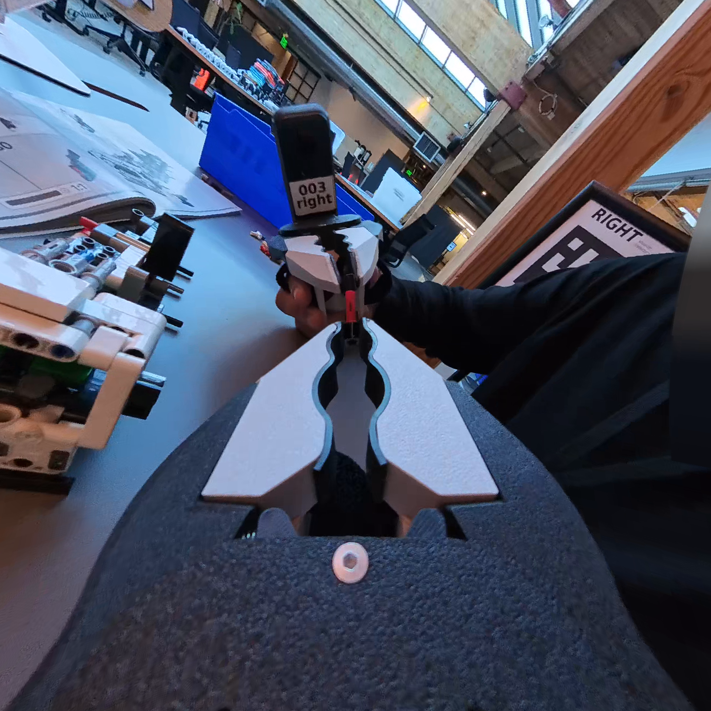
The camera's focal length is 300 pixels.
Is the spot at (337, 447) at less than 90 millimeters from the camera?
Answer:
No
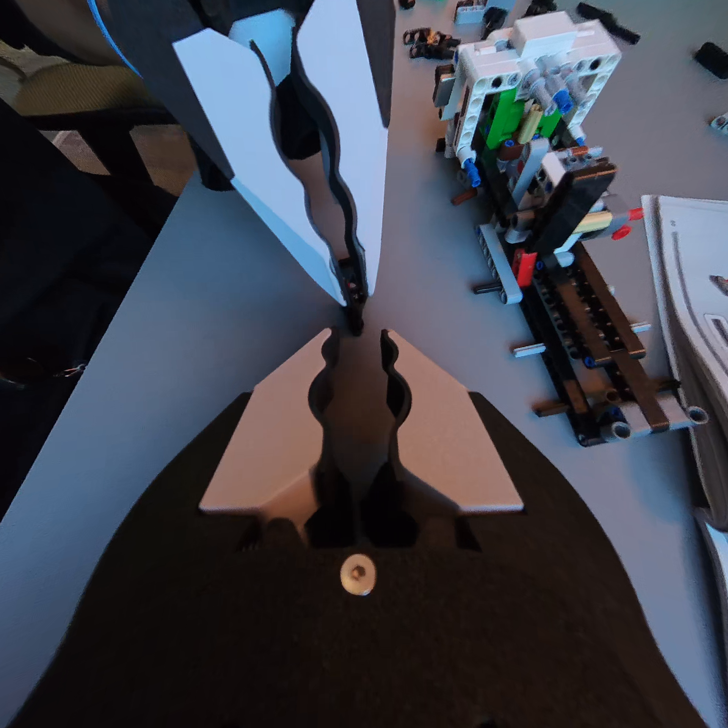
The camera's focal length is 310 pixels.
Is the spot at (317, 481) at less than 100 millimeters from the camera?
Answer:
Yes
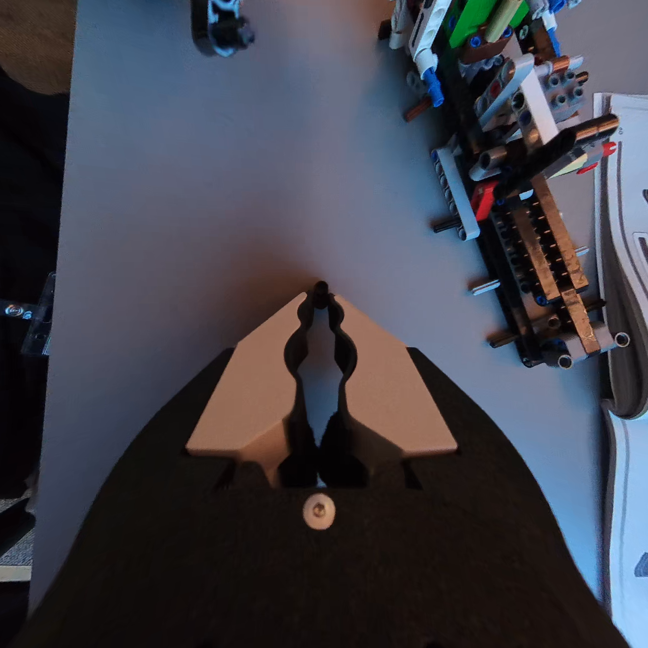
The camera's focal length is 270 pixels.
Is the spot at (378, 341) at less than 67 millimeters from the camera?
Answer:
No
